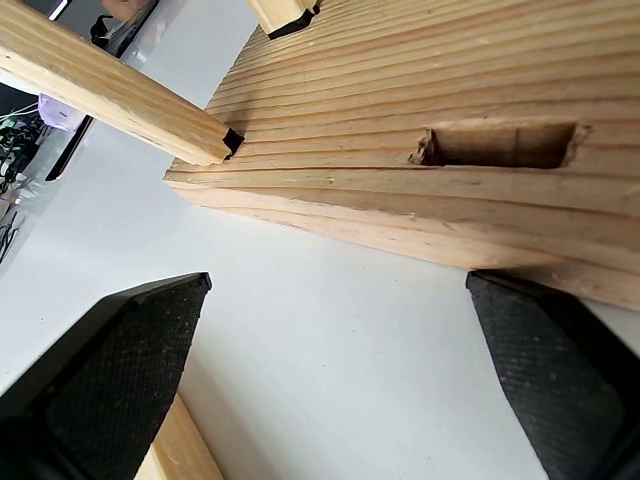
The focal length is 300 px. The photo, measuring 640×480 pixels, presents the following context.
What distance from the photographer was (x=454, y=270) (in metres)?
0.098

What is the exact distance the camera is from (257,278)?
14.8cm

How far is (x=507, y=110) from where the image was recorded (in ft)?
0.263

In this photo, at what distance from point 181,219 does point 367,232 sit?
162 millimetres

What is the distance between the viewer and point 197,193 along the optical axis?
183 millimetres

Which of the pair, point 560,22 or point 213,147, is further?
point 213,147

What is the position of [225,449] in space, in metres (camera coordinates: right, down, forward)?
(-0.040, 0.072, 0.115)

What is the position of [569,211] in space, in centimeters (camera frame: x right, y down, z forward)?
(5.1, -1.0, 6.4)

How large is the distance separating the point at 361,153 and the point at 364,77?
1.61 inches

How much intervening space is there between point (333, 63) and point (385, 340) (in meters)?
0.125

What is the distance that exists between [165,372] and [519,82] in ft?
0.388

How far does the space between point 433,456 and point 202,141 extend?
0.155 metres

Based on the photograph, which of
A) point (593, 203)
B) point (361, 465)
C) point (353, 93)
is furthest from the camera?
point (353, 93)

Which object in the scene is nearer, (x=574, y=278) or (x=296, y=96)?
(x=574, y=278)

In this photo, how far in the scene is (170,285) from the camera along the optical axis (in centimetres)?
7.9

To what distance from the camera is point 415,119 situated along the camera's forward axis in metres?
0.097

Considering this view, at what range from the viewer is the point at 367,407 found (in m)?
0.096

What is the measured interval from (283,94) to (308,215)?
7.4cm

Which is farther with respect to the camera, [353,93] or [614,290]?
[353,93]

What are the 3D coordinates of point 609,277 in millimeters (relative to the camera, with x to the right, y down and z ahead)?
(62, 4, 67)

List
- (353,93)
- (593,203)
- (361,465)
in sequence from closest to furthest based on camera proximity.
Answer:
(593,203), (361,465), (353,93)

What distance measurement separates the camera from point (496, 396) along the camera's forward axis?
8.0 centimetres

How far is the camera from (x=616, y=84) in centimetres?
6.7
